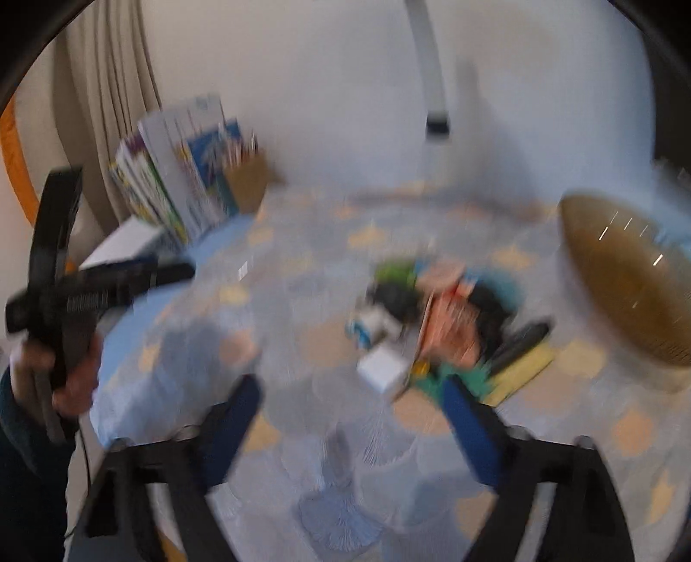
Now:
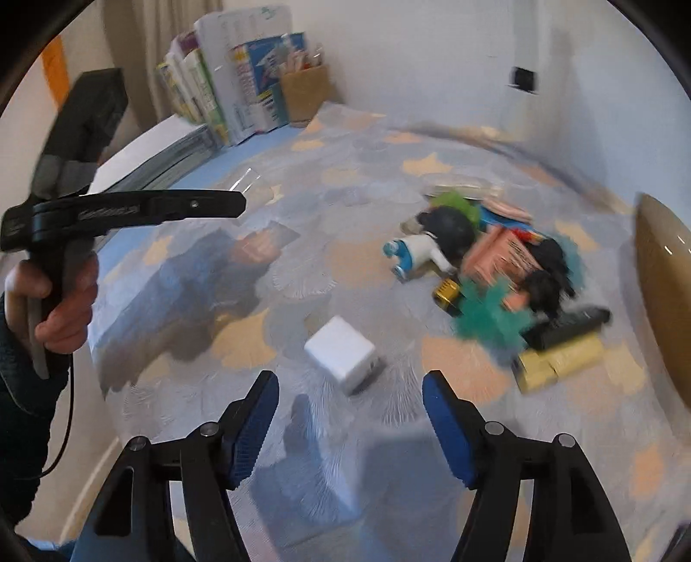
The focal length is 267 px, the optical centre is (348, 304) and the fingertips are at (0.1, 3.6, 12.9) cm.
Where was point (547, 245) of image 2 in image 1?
[479, 287]
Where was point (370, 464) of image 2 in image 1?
[374, 499]
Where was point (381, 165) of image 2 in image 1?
[329, 245]
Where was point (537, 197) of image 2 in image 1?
[468, 239]
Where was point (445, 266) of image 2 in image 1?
[397, 332]
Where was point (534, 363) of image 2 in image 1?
[491, 387]
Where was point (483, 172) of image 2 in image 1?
[418, 229]
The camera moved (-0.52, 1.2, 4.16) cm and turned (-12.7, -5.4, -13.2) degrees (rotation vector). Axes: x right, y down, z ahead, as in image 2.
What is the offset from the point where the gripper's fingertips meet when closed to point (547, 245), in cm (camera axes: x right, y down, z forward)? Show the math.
Match in image 1: (479, 287)
Lens distortion: too large to triangulate
Depth ≈ 15.0 cm
Right of the camera ≈ 14.5 cm
Down from the camera ≈ -4.3 cm
Offset = (right, down, depth) − fingertips = (14.5, -4.3, 15.0) − (0.1, 3.6, 12.9) = (14.4, -7.9, 2.1) cm
Would closing now pinch that exact spot? no
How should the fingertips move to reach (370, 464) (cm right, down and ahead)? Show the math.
Match in image 1: (374, 499)
Lens distortion: too large to triangulate
Depth ≈ 11.6 cm
Right of the camera ≈ 1.1 cm
Down from the camera ≈ 8.0 cm
Offset = (right, down, depth) − fingertips = (1.1, 8.0, 11.6) − (0.1, 3.6, 12.9) = (1.0, 4.4, -1.3) cm
Would closing now pinch that exact spot? no
